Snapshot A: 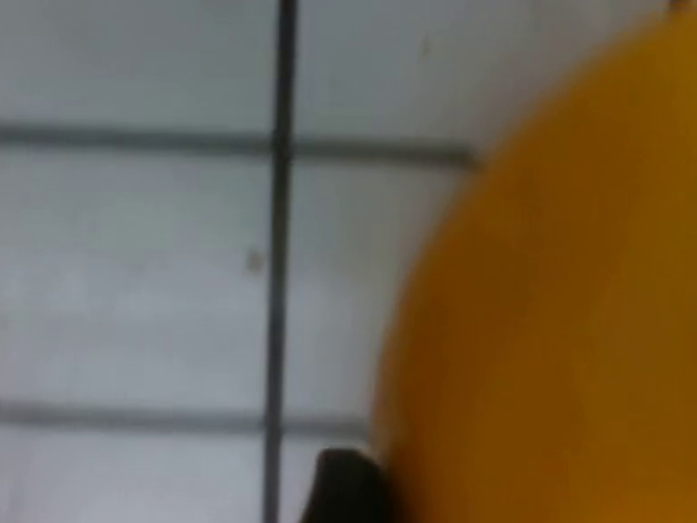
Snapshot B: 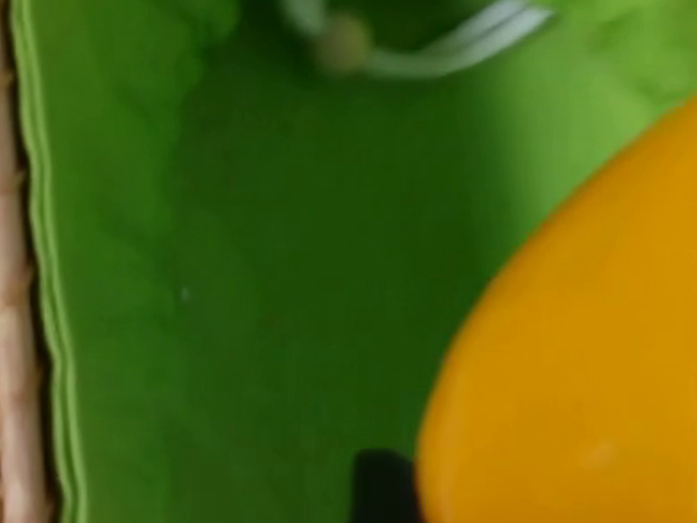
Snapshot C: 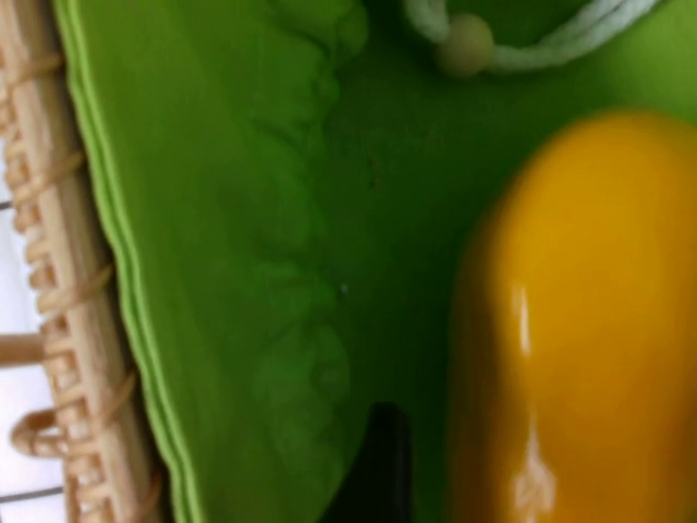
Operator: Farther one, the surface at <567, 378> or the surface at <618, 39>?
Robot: Farther: the surface at <618, 39>
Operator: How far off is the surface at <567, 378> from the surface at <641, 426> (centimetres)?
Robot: Around 1.3 cm.
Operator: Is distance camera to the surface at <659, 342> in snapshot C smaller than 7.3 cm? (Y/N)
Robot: N.
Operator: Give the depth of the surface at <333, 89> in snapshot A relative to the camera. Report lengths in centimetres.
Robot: Its depth is about 18.3 cm.
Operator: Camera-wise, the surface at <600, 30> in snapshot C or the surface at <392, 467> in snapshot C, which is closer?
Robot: The surface at <392, 467> in snapshot C, I think.
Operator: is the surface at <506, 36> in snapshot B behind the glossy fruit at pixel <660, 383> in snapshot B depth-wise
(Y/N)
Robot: Y.
